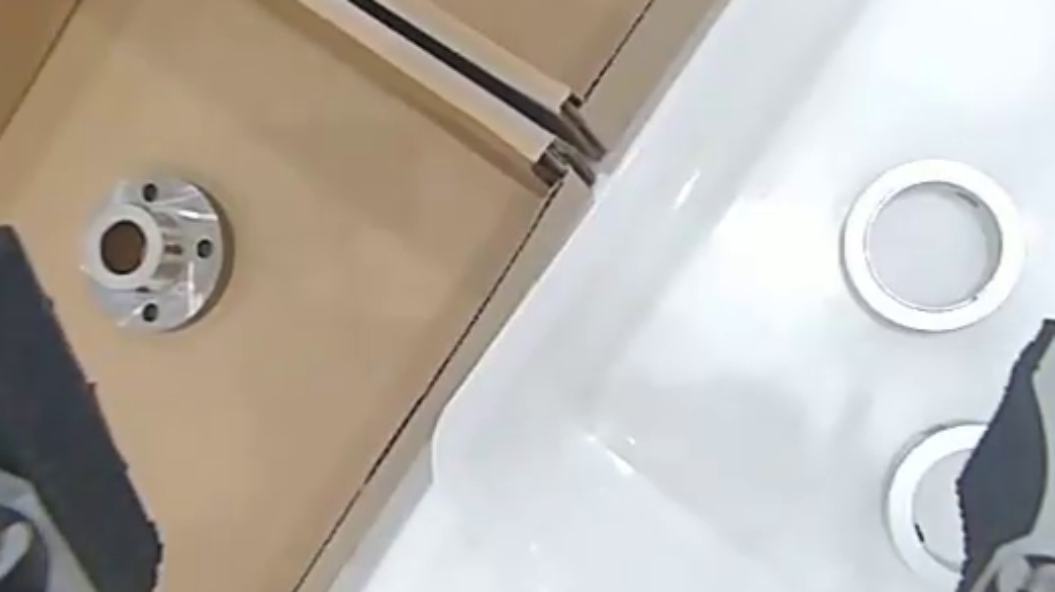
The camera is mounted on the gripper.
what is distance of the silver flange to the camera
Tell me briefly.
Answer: 31.8 centimeters from the camera.
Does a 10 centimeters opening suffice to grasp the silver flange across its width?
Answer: yes
